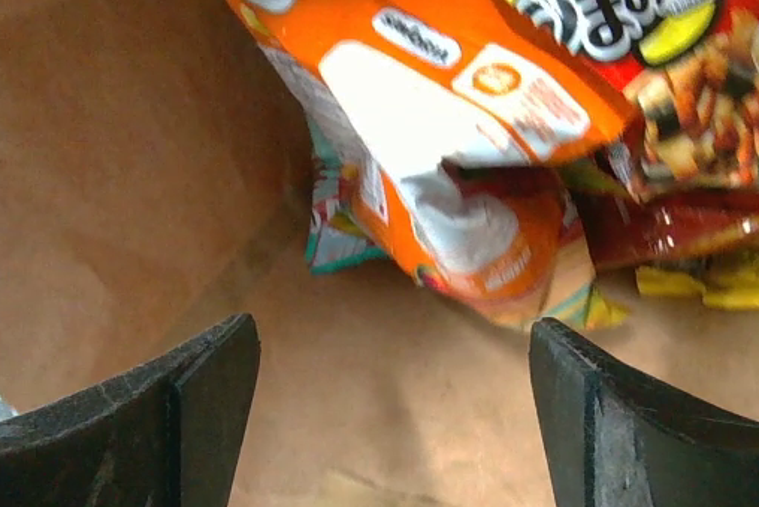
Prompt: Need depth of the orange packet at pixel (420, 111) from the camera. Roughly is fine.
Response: As far as I can tell, the orange packet at pixel (420, 111) is 129 mm from the camera.

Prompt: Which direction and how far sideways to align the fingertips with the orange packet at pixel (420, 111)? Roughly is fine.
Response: I need to move sideways to line up with the orange packet at pixel (420, 111), and the move is 4 mm to the right.

